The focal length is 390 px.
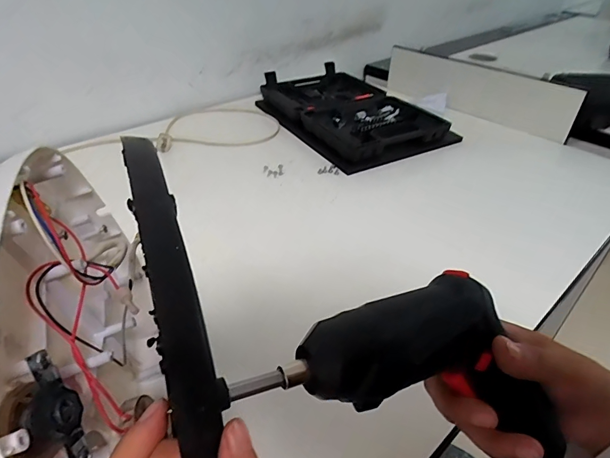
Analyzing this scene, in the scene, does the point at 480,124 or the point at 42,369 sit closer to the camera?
the point at 42,369

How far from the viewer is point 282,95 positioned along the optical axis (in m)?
0.775

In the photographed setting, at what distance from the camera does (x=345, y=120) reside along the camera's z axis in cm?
70.4

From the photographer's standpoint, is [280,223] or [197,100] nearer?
[280,223]

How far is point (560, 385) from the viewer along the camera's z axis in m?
0.210

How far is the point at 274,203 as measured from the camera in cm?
58.7

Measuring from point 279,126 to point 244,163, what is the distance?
0.448 ft

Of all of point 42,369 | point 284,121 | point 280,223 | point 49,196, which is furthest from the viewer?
point 284,121

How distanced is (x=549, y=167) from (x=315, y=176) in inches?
17.14

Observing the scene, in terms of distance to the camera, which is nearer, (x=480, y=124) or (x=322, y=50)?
(x=480, y=124)

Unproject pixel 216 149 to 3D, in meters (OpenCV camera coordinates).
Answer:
(-0.150, -0.135, 0.664)

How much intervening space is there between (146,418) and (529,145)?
778mm

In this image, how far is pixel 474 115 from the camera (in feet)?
2.568

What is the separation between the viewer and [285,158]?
0.621 m

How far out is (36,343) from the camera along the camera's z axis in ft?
0.693

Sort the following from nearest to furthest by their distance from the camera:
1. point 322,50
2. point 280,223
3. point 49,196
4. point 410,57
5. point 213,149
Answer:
point 49,196 < point 280,223 < point 213,149 < point 410,57 < point 322,50

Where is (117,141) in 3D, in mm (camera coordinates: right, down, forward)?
(-320, -150, 668)

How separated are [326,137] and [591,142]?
51.3 centimetres

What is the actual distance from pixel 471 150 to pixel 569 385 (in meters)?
0.560

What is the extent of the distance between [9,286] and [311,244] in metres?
0.440

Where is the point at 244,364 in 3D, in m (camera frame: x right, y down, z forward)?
(-0.091, 0.203, 0.588)

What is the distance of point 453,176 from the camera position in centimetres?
73.9

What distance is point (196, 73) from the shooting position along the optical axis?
75.6 cm
